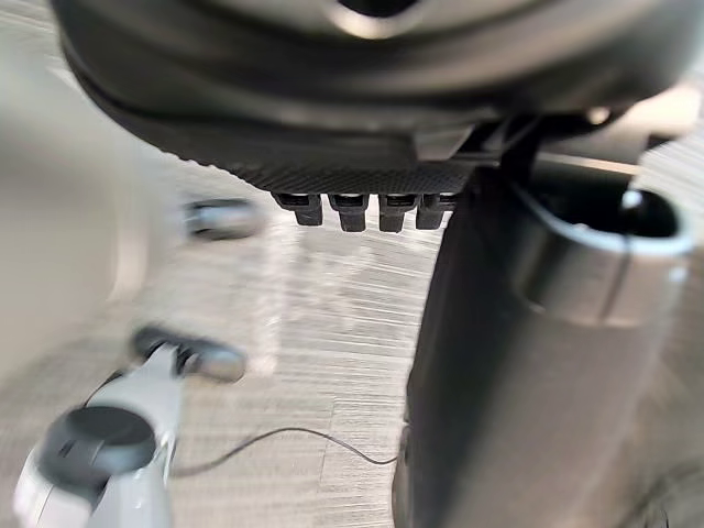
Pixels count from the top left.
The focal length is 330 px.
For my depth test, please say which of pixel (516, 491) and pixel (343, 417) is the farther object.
Pixel (343, 417).
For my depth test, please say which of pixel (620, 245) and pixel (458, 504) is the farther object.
Pixel (458, 504).
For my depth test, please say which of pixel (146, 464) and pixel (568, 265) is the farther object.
Pixel (146, 464).
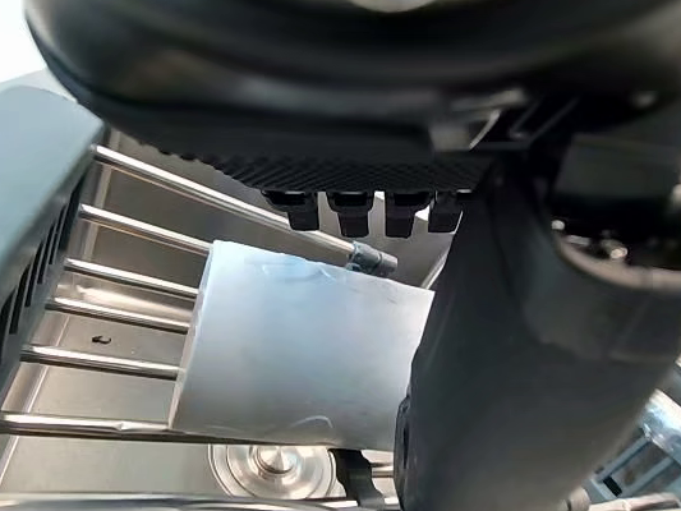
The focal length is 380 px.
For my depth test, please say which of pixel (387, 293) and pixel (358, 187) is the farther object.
Pixel (387, 293).
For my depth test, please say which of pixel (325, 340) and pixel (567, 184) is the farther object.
Pixel (325, 340).
